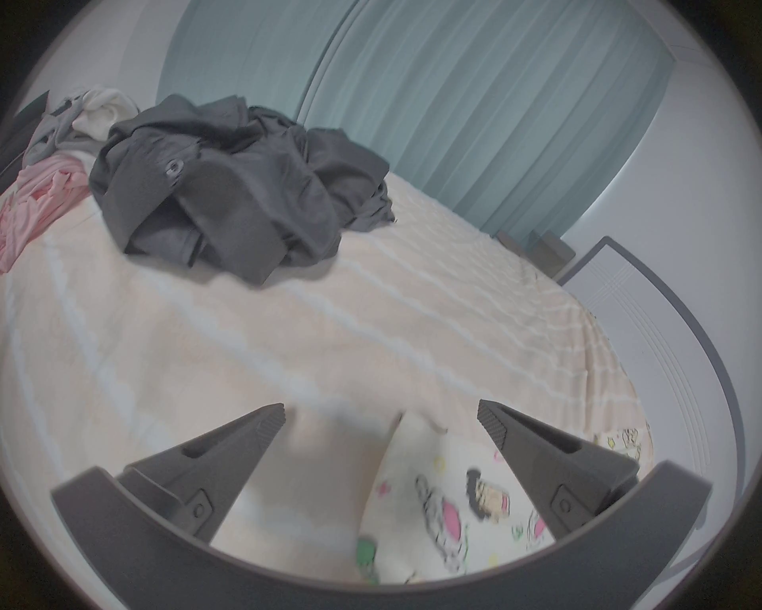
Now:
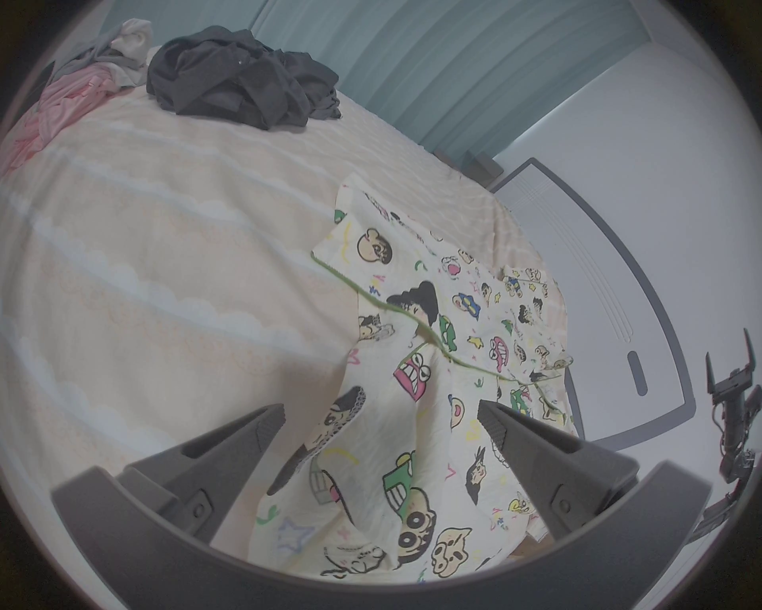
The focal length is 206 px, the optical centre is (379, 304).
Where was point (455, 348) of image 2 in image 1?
out of view
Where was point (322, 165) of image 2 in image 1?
[347, 380]
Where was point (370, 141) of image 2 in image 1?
[434, 256]
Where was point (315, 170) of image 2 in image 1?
[327, 412]
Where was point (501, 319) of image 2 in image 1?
out of view
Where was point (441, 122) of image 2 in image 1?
[505, 202]
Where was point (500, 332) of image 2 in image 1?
out of view
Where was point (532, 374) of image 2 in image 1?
out of view
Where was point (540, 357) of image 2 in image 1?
out of view
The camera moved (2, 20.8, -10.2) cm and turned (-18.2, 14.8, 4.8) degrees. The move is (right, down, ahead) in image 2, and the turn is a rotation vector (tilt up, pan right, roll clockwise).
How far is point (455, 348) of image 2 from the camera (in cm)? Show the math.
Match in image 1: out of view, so can't triangulate
Depth: about 20.8 cm
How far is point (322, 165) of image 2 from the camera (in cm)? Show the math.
Match in image 1: (347, 380)
Lens distortion: too large to triangulate
Depth: about 24.8 cm
